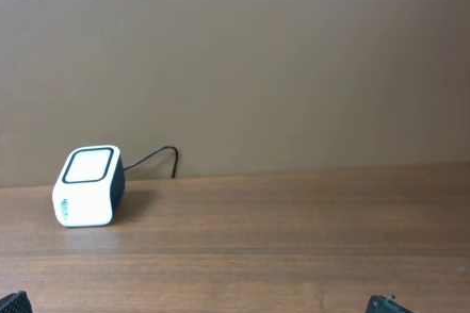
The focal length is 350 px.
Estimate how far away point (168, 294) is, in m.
0.37
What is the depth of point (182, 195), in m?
0.57
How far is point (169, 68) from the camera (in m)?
0.56
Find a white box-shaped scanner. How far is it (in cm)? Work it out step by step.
Pixel: (90, 183)
Opposite edges: (54, 186), (124, 186)
Size in the image = 124 - 54 = 70 px
True size ≈ 10.4 cm
Distance from the camera = focal length * true size / size in the image = 350 * 10.4 / 70 = 52.0 cm
